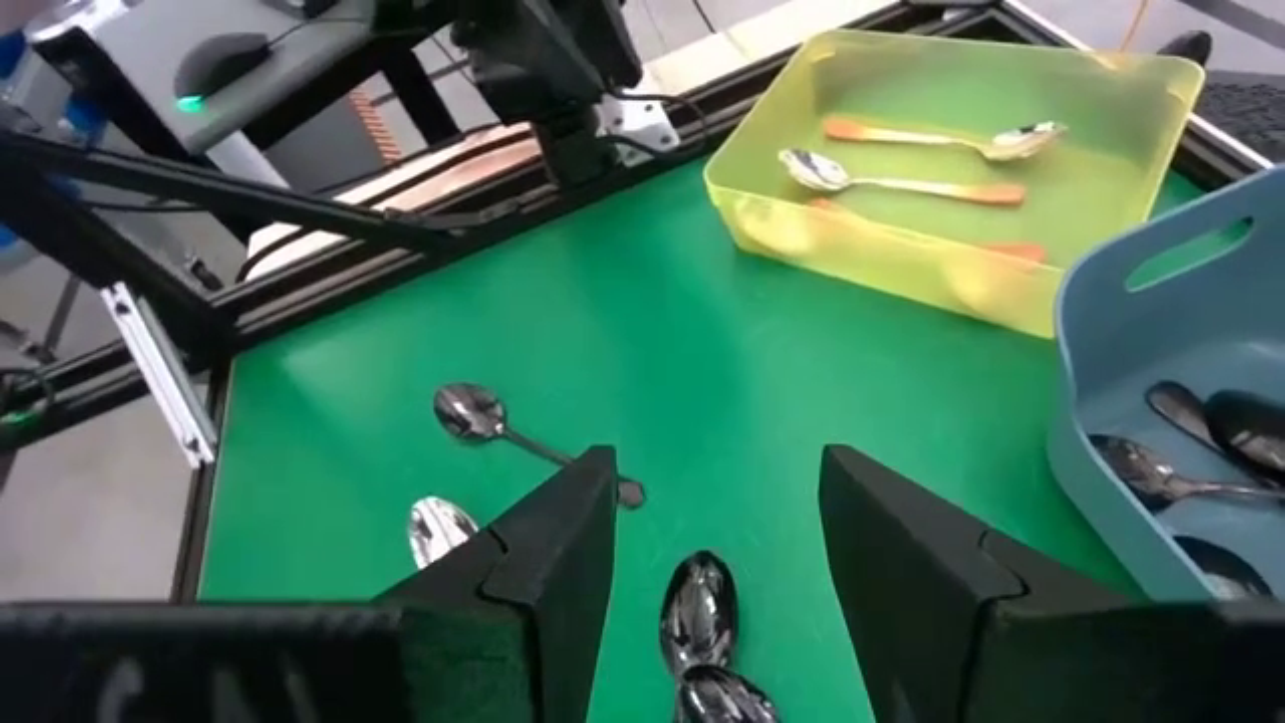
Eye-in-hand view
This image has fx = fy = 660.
Operator: From this vantage point, how far off is the dark plain-metal spoon @ 1157,485? Roughly is fine.
Robot: 313 millimetres.
Operator: How wide is the dark metal spoon @ 697,611, so I know how far to open the claw? Roughly is fine.
Robot: 39 millimetres.
Operator: Tell me the distance between the dark plain-metal spoon @ 1157,485 and the dark metal spoon @ 697,611. Roughly is fine.
Robot: 231 millimetres.
Operator: Let me know the depth of the dark metal spoon @ 697,611. Roughly is fine.
Robot: 324 millimetres.
